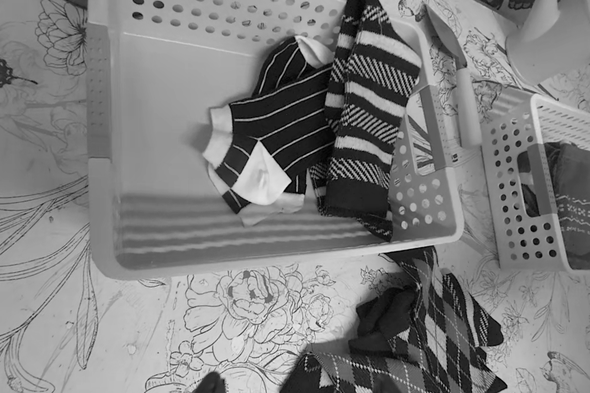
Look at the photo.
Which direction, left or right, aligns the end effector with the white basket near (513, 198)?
right
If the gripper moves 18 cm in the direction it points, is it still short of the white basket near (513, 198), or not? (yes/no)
yes
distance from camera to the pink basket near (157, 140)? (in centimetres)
28.2 cm
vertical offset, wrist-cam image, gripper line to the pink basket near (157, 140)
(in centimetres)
0.3 cm up
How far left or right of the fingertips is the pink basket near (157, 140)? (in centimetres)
11.9 cm left
